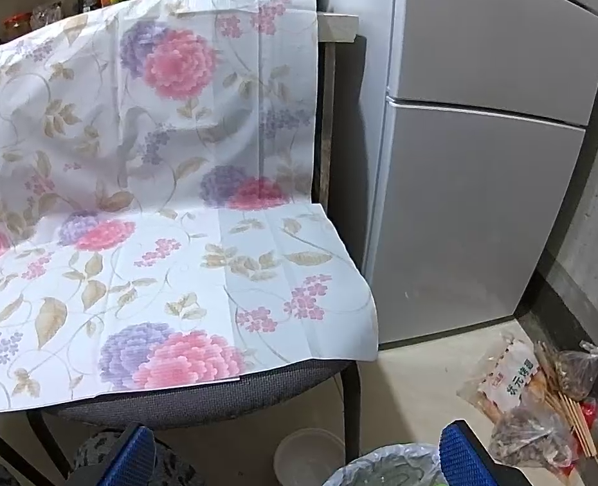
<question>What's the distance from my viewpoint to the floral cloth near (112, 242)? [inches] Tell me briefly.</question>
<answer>The floral cloth near (112, 242) has a depth from the camera of 21.3 inches.</answer>
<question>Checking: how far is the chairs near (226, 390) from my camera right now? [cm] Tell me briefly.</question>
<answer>The chairs near (226, 390) appears at a camera distance of 34.2 centimetres.</answer>
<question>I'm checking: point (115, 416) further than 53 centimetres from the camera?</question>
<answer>No.</answer>
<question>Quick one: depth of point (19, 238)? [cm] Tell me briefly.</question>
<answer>Along the camera's viewing axis, point (19, 238) is 56.9 centimetres out.</answer>
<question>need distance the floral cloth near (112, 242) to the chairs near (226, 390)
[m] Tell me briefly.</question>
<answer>Between the floral cloth near (112, 242) and the chairs near (226, 390), the distance is 0.321 metres.</answer>
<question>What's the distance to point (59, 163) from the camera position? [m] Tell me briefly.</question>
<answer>The z-distance from the camera to point (59, 163) is 0.542 metres.</answer>
